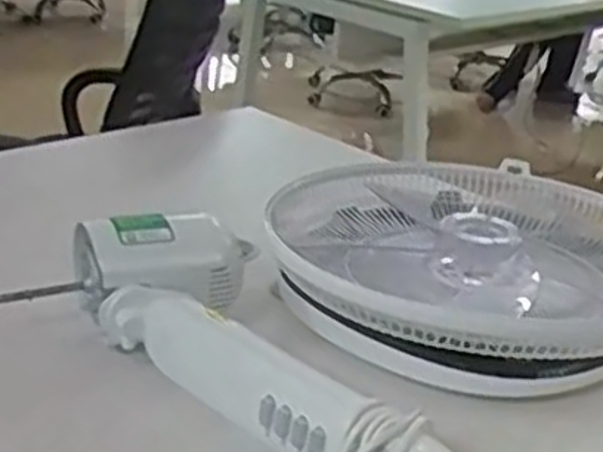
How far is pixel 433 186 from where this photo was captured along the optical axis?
47.87 inches

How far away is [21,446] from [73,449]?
48mm

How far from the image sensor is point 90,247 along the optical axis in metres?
0.911

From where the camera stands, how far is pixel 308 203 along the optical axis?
1.083 meters

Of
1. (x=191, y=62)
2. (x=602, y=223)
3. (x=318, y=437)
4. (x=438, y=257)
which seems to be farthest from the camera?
(x=191, y=62)

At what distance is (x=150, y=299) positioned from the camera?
85.9cm

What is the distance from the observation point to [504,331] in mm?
802

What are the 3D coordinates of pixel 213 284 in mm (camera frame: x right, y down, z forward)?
(-83, 56, 924)

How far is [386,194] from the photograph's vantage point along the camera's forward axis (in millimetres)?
1185

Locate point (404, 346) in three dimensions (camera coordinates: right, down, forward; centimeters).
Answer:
(9.3, 10.9, 85.1)

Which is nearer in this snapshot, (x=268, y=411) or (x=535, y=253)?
(x=268, y=411)

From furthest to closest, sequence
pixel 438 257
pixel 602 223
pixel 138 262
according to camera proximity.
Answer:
pixel 602 223 > pixel 438 257 > pixel 138 262

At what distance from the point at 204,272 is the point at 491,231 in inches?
11.96

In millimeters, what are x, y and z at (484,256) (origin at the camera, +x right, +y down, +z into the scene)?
(194, 32, 994)

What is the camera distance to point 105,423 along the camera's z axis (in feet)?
2.990

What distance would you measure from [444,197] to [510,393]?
371 mm

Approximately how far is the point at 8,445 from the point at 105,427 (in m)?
0.096

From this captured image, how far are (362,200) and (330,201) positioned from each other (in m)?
0.058

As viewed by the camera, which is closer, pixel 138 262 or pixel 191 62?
pixel 138 262

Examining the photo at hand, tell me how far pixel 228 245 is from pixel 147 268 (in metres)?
0.082

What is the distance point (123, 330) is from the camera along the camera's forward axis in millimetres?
880

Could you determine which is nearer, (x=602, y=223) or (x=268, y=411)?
(x=268, y=411)

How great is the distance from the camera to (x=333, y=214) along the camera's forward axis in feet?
3.687
